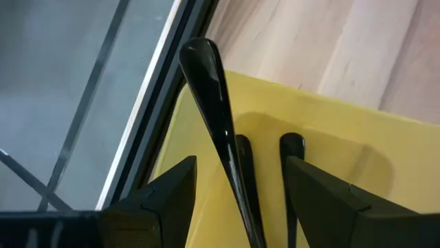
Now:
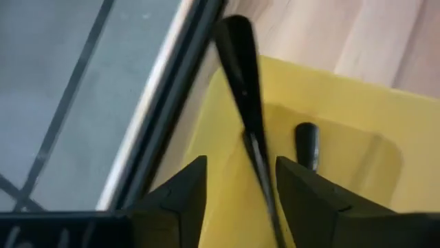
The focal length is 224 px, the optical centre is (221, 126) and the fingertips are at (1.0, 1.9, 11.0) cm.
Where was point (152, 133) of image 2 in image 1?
[143, 134]
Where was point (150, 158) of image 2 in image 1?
[143, 156]
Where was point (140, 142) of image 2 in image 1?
[132, 143]
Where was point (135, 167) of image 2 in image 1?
[128, 166]
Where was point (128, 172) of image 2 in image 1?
[121, 171]
